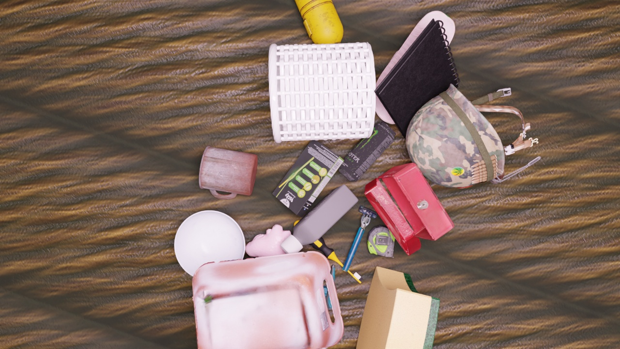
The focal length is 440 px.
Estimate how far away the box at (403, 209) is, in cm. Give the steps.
Opposite edges: (389, 169), (435, 240)
Physical span parallel to the image plane ≈ 17.1 cm
Apparent span = sqrt((435 - 389)^2 + (240 - 169)^2) = 85 px
Distance from the camera = focal length * physical span / apparent span = 440 * 17.1 / 85 = 88.5 cm
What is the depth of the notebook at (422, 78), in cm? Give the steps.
Opposite edges: (440, 21), (403, 136)
Physical span parallel to the image plane ≈ 23.3 cm
Apparent span = sqrt((440 - 403)^2 + (136 - 21)^2) = 121 px
Distance from the camera = focal length * physical span / apparent span = 440 * 23.3 / 121 = 84.7 cm
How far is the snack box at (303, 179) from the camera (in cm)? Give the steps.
Opposite edges: (329, 149), (286, 207)
Physical span parallel to the image plane ≈ 15.2 cm
Apparent span = sqrt((329 - 286)^2 + (207 - 149)^2) = 72 px
Distance from the camera = focal length * physical span / apparent span = 440 * 15.2 / 72 = 92.9 cm
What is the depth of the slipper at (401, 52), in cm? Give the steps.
Opposite edges: (446, 14), (377, 114)
Physical span parallel to the image plane ≈ 25.3 cm
Apparent span = sqrt((446 - 377)^2 + (114 - 14)^2) = 121 px
Distance from the camera = focal length * physical span / apparent span = 440 * 25.3 / 121 = 92.0 cm
